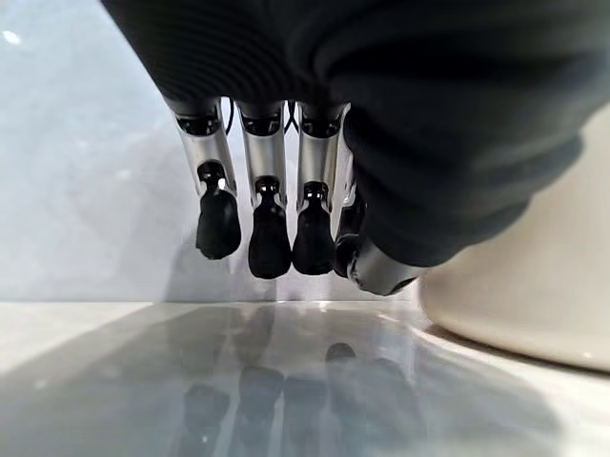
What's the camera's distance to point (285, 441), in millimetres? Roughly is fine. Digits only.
63
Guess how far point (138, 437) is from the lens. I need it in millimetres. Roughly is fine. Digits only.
60
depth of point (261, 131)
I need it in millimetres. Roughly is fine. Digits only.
119
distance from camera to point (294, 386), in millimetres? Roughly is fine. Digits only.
85
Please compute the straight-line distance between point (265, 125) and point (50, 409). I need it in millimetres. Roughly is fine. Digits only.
105
